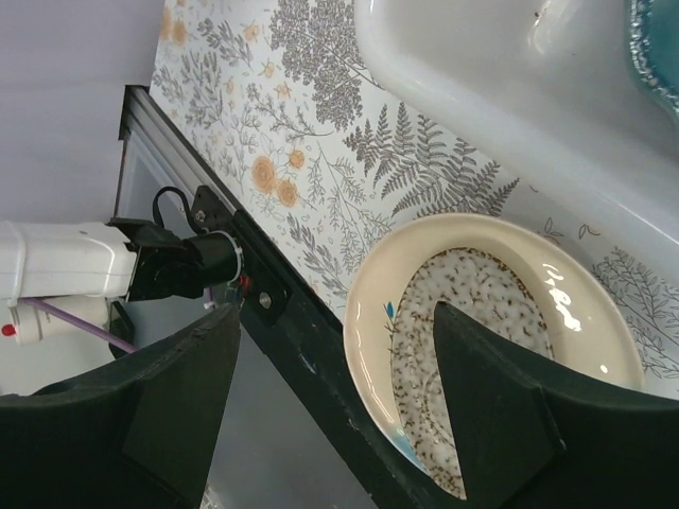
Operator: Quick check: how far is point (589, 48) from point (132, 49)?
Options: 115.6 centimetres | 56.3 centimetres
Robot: 56.3 centimetres
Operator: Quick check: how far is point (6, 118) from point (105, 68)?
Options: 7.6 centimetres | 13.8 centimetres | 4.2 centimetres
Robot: 13.8 centimetres
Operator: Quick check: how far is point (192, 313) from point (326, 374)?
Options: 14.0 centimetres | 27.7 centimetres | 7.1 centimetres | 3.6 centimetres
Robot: 27.7 centimetres
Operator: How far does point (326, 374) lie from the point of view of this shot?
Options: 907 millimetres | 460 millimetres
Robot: 460 millimetres
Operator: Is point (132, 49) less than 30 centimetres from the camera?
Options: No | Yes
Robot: No
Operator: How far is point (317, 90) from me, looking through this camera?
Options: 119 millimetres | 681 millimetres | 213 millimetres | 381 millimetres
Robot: 381 millimetres
